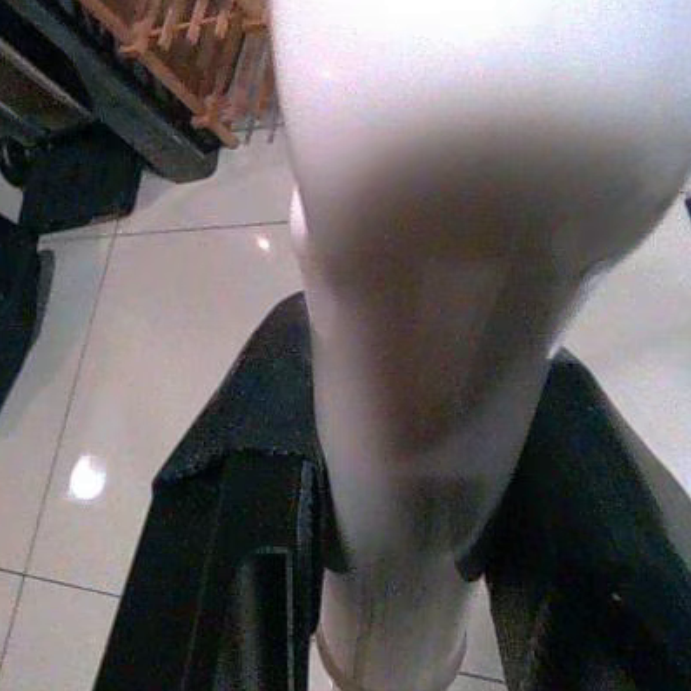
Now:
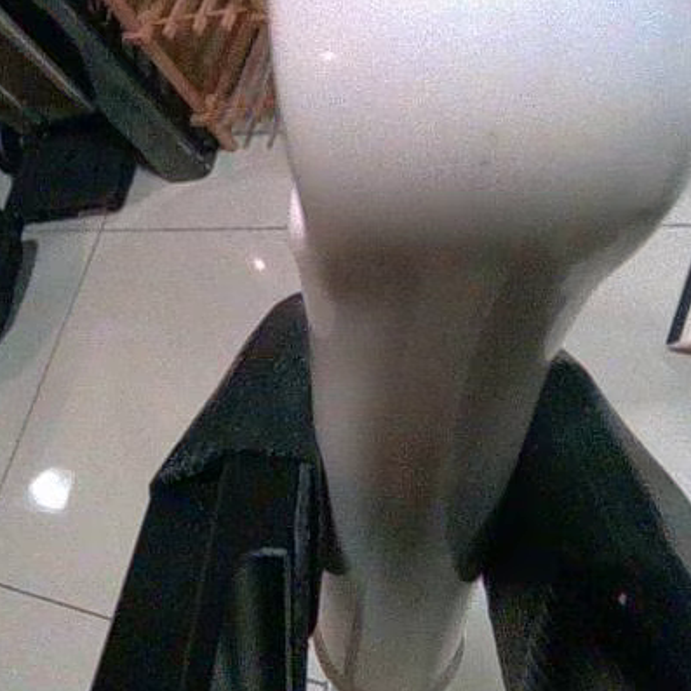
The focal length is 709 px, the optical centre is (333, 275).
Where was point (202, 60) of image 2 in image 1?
[197, 64]
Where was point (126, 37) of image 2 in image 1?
[121, 50]
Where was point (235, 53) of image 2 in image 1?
[228, 54]
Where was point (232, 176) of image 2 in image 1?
[236, 173]
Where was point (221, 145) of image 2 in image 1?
[223, 143]
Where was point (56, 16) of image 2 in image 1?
[52, 38]
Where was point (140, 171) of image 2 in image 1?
[145, 175]
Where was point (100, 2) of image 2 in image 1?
[91, 18]
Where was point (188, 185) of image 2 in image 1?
[194, 185]
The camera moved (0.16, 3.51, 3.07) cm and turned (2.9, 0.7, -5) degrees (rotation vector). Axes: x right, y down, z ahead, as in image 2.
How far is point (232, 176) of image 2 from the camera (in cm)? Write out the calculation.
Same point in image 1: (236, 173)
Lens distortion: small
With the camera's turn undone = (236, 173) rotated by (-2.9, -0.7, 5) degrees = (235, 201)
Disparity in y = 201 - 176 = 25 px
Pixels from centre = 201 - 275 = -74 px
Depth = (focal length * move down - pixels from centre * move ahead) / disparity = (709 * 3.51 - (-74) * 3.07) / 25 = (2488.59 - (-227.18)) / 25 = 2715.77 / 25 = 108.6 cm
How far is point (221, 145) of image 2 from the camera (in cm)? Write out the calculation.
Same point in image 1: (223, 143)
Lens distortion: small
With the camera's turn undone = (223, 143) rotated by (-2.9, -0.7, 5) degrees = (225, 170)
Disparity in y = 170 - 145 = 25 px
Pixels from centre = 170 - 275 = -105 px
Depth = (focal length * move down - pixels from centre * move ahead) / disparity = (709 * 3.51 - (-105) * 3.07) / 25 = (2488.59 - (-322.35)) / 25 = 2810.94 / 25 = 112.4 cm
